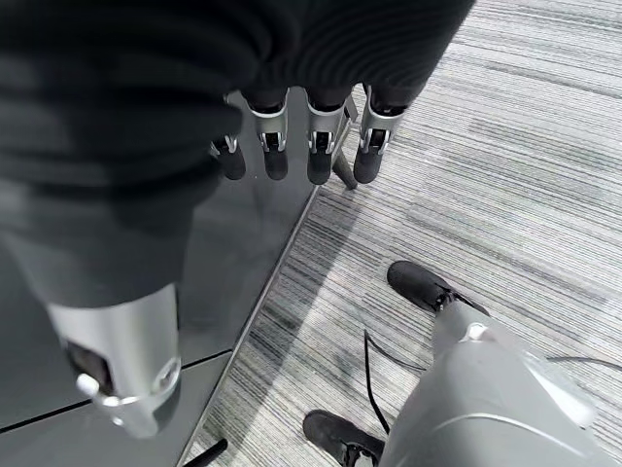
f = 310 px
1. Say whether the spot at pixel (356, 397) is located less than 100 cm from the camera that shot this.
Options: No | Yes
Yes
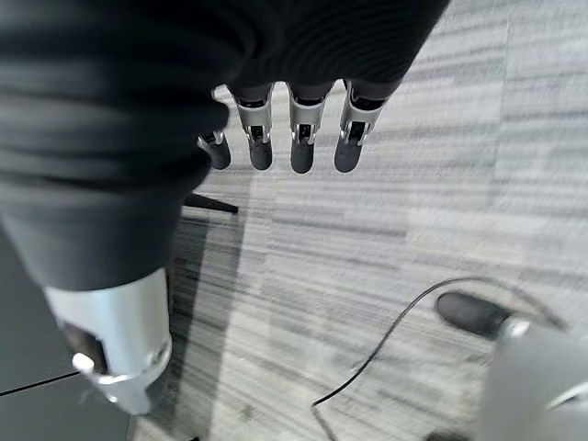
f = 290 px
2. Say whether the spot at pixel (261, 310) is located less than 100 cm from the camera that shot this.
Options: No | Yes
Yes
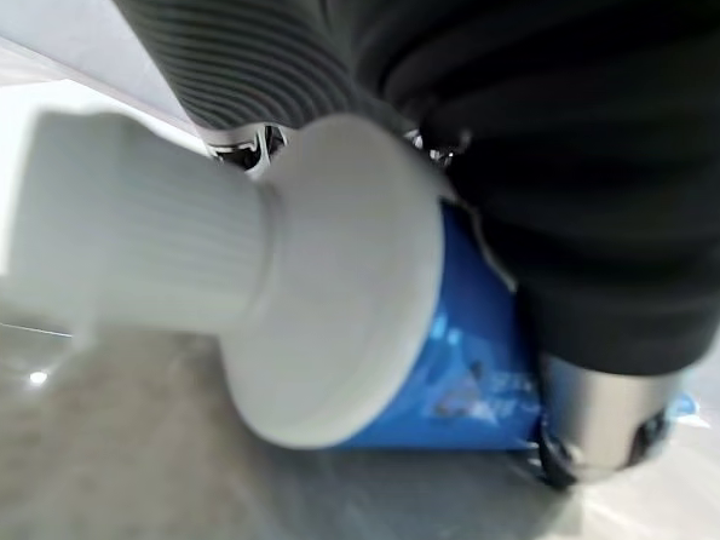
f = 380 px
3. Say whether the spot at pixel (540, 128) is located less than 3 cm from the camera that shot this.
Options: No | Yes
No
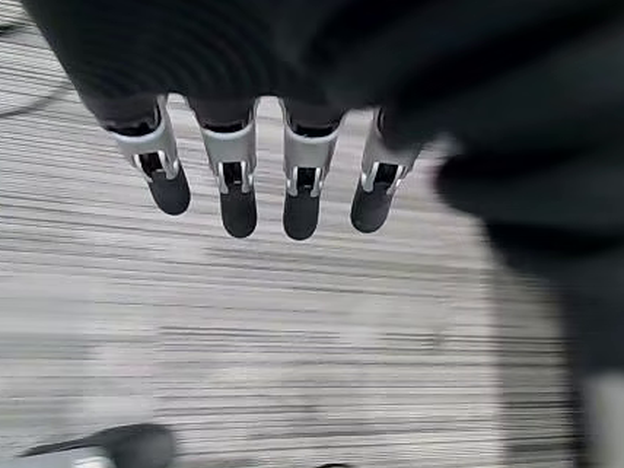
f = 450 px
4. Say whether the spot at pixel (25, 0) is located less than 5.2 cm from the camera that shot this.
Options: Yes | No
No
